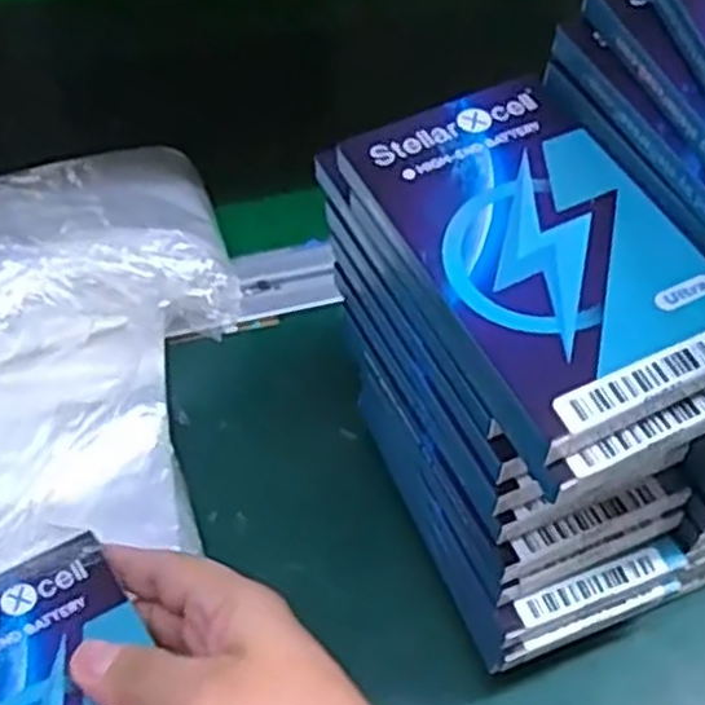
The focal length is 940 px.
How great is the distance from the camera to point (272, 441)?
0.43 m

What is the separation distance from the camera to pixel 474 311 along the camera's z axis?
0.912ft

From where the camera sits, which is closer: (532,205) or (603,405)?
(603,405)

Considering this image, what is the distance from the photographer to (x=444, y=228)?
295mm

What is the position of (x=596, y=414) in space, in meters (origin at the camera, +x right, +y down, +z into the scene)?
(0.067, 0.017, 0.253)

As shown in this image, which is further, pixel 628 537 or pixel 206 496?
pixel 206 496

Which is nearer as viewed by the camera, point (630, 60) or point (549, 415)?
point (549, 415)

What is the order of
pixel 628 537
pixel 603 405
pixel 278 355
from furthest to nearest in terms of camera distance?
pixel 278 355 > pixel 628 537 > pixel 603 405

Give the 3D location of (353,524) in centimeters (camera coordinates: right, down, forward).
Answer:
(0.1, 7.4, 39.6)

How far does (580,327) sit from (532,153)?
0.238 feet

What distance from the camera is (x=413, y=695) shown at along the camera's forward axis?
1.146ft

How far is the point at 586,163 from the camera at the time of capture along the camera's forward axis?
0.31 metres

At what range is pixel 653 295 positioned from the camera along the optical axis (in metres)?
0.28

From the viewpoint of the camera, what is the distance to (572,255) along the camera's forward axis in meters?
0.28

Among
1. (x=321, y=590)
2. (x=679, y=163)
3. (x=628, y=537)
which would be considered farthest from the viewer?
(x=321, y=590)

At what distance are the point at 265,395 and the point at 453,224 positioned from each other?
0.18 meters

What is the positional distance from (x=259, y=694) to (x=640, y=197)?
192 mm

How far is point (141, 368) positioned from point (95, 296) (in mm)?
41

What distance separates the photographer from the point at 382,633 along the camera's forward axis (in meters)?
0.36

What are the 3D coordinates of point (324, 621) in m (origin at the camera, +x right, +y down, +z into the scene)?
(-0.011, 0.106, 0.361)

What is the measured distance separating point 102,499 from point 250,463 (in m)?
0.07

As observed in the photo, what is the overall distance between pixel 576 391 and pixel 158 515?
0.673ft

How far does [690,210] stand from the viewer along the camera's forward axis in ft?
0.94
